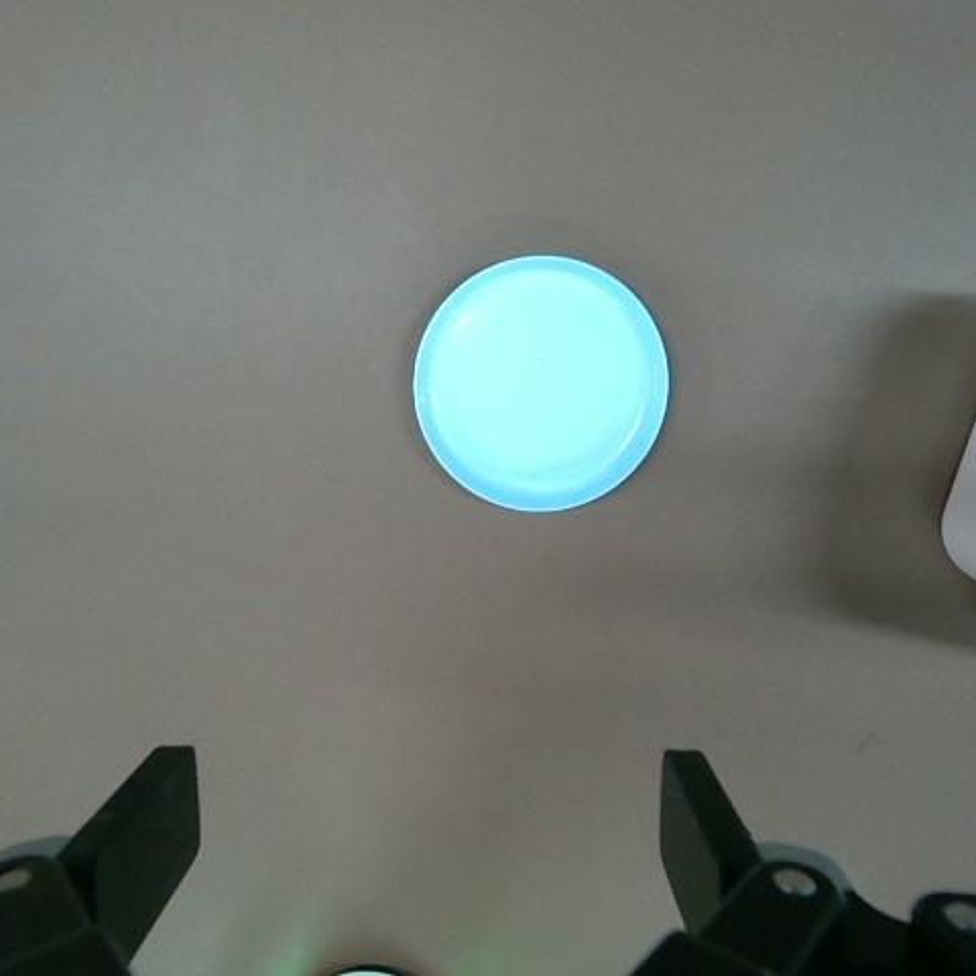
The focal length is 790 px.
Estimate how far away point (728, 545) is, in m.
0.613
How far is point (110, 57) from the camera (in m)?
0.560
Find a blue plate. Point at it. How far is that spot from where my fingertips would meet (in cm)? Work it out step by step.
Where the fingertips would meet: pixel (428, 794), depth ≈ 16.4 cm
Blue plate: pixel (541, 377), depth ≈ 58.5 cm
Forward = object depth − fingertip depth = 58.5 − 16.4 = 42.1 cm
Right of the fingertips ≈ 5.8 cm
Down from the fingertips ≈ -15.1 cm
Straight-line distance = √(forward² + right² + down²) = √(42.1² + 5.8² + (-15.1)²) = 45.1 cm
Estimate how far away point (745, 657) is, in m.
0.630
